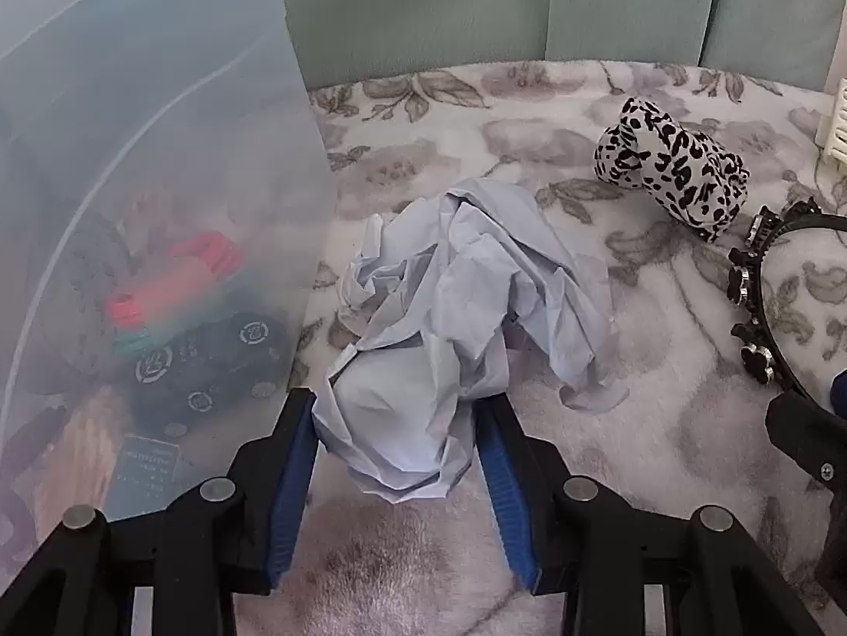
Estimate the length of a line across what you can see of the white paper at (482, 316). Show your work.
Physical size ~ 6.7 cm
Edges: (314, 405), (577, 267)
Size in the image = sqrt((577 - 314)**2 + (405 - 267)**2) = 297 px
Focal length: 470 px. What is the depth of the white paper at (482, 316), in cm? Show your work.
Depth = focal length * physical size / size in the image = 470 * 6.7 / 297 = 10.6 cm
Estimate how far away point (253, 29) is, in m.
0.141
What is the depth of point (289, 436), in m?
0.096
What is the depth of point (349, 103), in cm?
30.5
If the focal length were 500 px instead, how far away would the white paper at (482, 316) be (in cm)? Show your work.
Depth = focal length * physical size / size in the image = 500 * 6.7 / 297 = 11.3 cm
